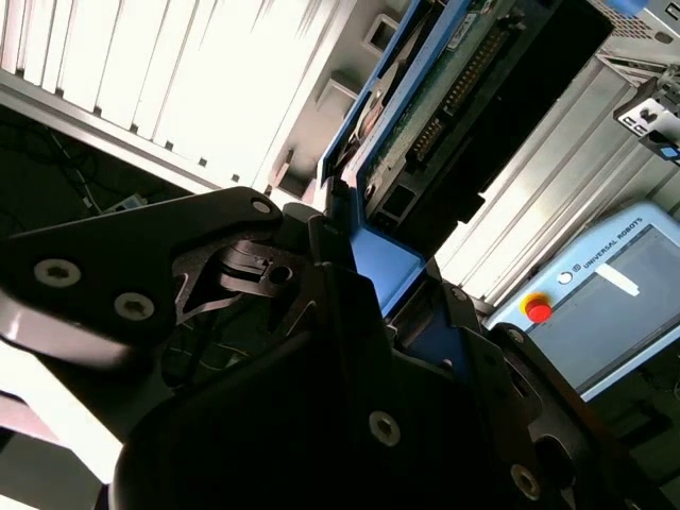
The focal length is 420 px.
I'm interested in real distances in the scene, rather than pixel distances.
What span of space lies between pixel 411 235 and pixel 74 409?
3.88 inches

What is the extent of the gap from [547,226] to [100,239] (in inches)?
21.10

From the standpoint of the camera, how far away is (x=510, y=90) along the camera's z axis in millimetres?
112

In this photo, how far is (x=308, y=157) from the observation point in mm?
466

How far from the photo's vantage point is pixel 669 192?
0.493m

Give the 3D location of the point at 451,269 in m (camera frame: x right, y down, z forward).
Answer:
(0.146, 0.022, 0.548)

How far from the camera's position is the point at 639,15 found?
10.27 inches

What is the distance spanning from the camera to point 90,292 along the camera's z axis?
67mm

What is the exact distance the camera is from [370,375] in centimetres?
7.5

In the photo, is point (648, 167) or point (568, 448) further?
point (648, 167)

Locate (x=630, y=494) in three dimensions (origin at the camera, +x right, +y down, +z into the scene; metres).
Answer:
(0.059, 0.049, 0.084)

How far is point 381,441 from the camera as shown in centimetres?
6.5

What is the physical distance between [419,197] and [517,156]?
0.399 metres

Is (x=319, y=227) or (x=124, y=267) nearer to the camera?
(x=124, y=267)

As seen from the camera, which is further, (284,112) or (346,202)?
(284,112)

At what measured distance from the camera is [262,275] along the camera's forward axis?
111 mm

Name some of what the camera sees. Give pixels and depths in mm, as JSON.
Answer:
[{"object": "disk", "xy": [452, 101], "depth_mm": 119}]

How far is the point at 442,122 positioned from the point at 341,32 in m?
0.334
